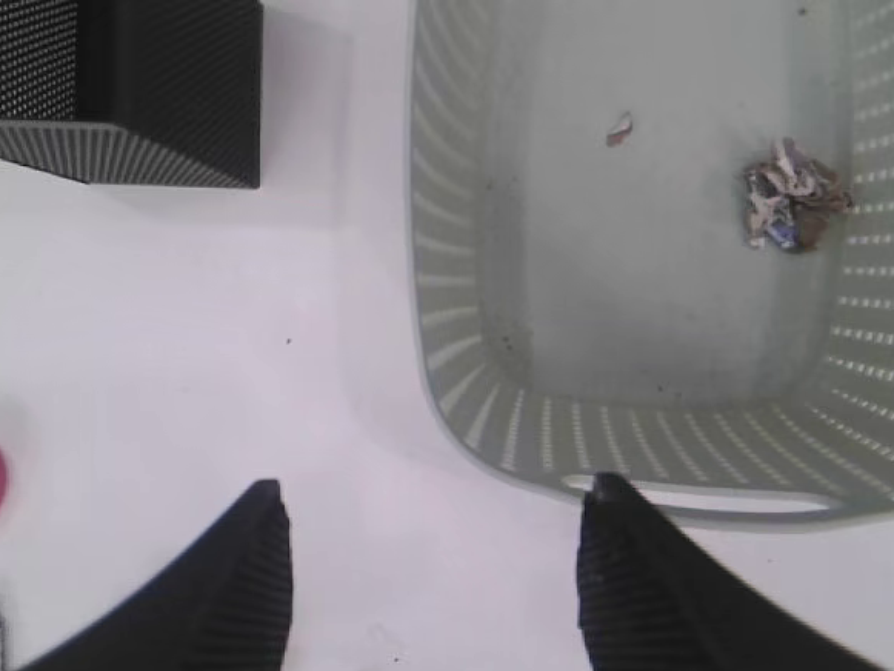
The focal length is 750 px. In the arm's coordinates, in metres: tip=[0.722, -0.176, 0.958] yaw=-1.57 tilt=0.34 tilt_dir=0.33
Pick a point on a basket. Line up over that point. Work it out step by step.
Basket: pixel (451, 385)
Where the gripper would land: (460, 396)
Error right in the picture ~ -0.003 m
Error up in the picture ~ 0.002 m
Picture right, in the arm's axes = (cos(yaw), sin(yaw)) = (cos(-1.57), sin(-1.57)) = (0.001, -1.000)
Picture up, in the arm's axes = (-sin(yaw), cos(yaw)) = (1.000, 0.001)
Move = error right * picture right + error up * picture up = -0.003 * (0.001, -1.000) + 0.002 * (1.000, 0.001) = (0.002, 0.003) m
Goal = tip + move = (0.722, -0.176) + (0.002, 0.003) = (0.724, -0.173) m
Length of the move = sqrt(0.002**2 + 0.003**2) = 0.004 m
Lined up already (within 0.02 m)? 0.004 < 0.02, so yes
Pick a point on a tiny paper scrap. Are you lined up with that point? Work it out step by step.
Tiny paper scrap: pixel (620, 130)
Where the gripper would land: (460, 396)
Error right in the picture ~ 0.054 m
Error up in the picture ~ 0.085 m
Picture right, in the arm's axes = (cos(yaw), sin(yaw)) = (cos(-1.57), sin(-1.57)) = (0.001, -1.000)
Picture up, in the arm's axes = (-sin(yaw), cos(yaw)) = (1.000, 0.001)
Move = error right * picture right + error up * picture up = 0.054 * (0.001, -1.000) + 0.085 * (1.000, 0.001) = (0.085, -0.054) m
Goal = tip + move = (0.722, -0.176) + (0.085, -0.054) = (0.807, -0.230) m
Length of the move = sqrt(0.085**2 + (-0.054)**2) = 0.101 m
Lined up (within 0.02 m)? 0.101 >= 0.02, so no
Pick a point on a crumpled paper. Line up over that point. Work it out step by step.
Crumpled paper: pixel (787, 199)
Where the gripper would land: (460, 396)
Error right in the picture ~ 0.105 m
Error up in the picture ~ 0.057 m
Picture right, in the arm's axes = (cos(yaw), sin(yaw)) = (cos(-1.57), sin(-1.57)) = (0.001, -1.000)
Picture up, in the arm's axes = (-sin(yaw), cos(yaw)) = (1.000, 0.001)
Move = error right * picture right + error up * picture up = 0.105 * (0.001, -1.000) + 0.057 * (1.000, 0.001) = (0.057, -0.105) m
Goal = tip + move = (0.722, -0.176) + (0.057, -0.105) = (0.779, -0.281) m
Length of the move = sqrt(0.057**2 + (-0.105)**2) = 0.119 m
Lined up already (within 0.02 m)? 0.119 >= 0.02, so no
